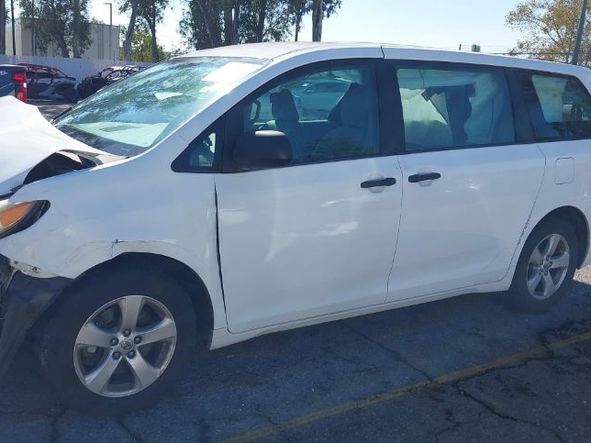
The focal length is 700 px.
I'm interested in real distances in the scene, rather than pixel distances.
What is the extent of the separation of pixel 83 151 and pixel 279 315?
4.55 ft

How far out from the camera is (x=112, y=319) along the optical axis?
3.42m

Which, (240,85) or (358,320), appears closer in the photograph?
(240,85)

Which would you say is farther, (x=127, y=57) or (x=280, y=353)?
(x=127, y=57)

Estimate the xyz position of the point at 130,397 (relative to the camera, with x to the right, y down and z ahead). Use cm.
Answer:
(-83, 89, 351)

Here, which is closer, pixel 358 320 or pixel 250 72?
pixel 250 72

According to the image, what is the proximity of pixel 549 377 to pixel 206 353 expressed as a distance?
211cm

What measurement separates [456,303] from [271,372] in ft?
6.81

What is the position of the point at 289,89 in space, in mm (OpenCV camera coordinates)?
(-34, -747, 3963)

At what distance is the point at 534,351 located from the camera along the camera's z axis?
4780 mm

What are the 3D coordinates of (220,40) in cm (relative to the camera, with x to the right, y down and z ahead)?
(-404, -977, 3765)

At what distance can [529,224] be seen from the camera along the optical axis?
502cm

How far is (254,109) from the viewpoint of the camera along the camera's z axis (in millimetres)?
3812

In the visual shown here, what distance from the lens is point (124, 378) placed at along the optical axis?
356 cm

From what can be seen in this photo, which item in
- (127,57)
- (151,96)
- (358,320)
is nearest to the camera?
(151,96)

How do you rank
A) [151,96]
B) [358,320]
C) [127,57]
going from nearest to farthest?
[151,96] → [358,320] → [127,57]

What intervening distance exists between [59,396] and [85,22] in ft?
157

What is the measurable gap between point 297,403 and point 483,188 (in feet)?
6.17

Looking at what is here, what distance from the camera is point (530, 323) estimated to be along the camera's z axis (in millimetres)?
5303

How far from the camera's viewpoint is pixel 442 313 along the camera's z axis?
5371 millimetres

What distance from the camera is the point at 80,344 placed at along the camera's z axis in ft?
10.8

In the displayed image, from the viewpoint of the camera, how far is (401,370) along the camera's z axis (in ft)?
14.2

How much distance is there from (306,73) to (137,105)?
1046mm
